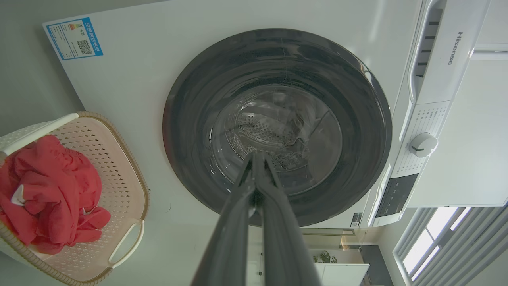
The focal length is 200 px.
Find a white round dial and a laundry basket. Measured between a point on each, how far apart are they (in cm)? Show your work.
White round dial: pixel (422, 143), depth ≈ 43.4 cm
Laundry basket: pixel (118, 159), depth ≈ 43.5 cm
Difference in the image plane ≈ 69.6 cm
Depth difference = 43.5 − 43.4 = 0.1 cm
Distance = √(difference in the image plane² + depth difference²) = √(69.6² + 0.1²) = 69.6 cm
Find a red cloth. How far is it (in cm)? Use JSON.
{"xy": [48, 186], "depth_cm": 32.4}
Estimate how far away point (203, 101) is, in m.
0.391
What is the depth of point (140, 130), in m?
0.443
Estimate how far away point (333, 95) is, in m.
0.360
